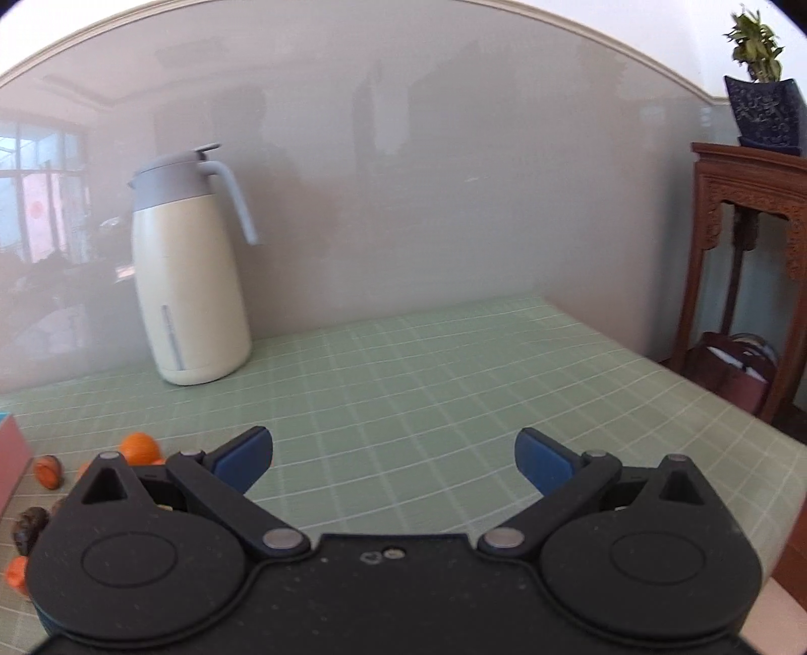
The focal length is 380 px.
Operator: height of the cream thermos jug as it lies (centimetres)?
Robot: I'd say 24.8 centimetres.
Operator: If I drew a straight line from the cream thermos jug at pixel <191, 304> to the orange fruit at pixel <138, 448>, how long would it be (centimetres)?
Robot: Best guess: 17.4 centimetres.
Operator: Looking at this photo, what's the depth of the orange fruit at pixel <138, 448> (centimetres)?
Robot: Roughly 24.2 centimetres from the viewpoint.
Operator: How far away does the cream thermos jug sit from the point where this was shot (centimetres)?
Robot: I'd estimate 36.1 centimetres.
